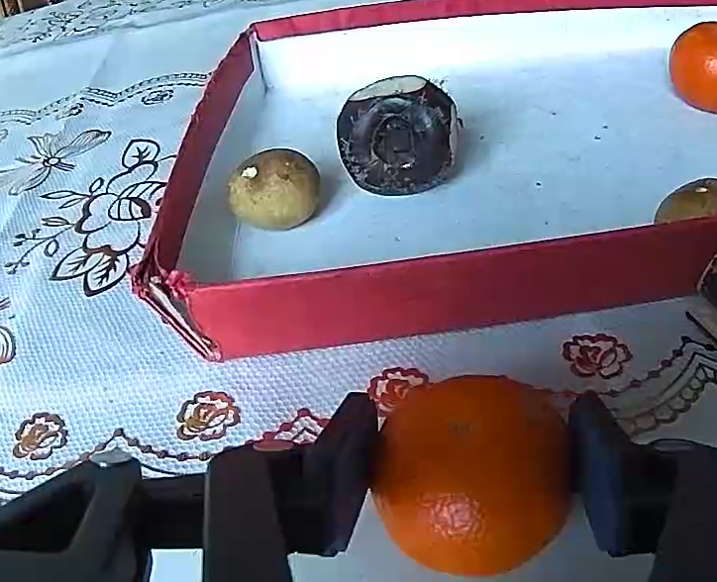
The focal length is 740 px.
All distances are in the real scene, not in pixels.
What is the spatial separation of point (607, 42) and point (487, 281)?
0.205 meters

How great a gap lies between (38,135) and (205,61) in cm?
10.4

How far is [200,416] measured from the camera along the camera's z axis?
198 millimetres

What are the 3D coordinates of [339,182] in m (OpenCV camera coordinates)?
(-0.008, -0.040, 0.277)

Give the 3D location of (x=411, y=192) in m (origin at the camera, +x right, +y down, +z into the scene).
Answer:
(0.019, -0.035, 0.262)

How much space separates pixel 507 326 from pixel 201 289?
0.276ft

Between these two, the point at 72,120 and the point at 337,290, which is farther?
the point at 72,120

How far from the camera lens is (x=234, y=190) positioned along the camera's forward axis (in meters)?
0.242

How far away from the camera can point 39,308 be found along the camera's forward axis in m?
0.243

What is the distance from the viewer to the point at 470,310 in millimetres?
198

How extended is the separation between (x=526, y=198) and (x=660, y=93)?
0.326ft

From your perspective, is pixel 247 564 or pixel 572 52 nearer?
pixel 247 564

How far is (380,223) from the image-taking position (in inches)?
9.95

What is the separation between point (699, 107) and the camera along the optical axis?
275mm

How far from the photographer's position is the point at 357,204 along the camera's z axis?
0.264 meters

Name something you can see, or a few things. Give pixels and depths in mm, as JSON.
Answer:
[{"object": "red tray", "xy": [578, 272], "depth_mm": 189}]

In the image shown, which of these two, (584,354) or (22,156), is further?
(22,156)

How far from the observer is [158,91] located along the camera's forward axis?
0.381m
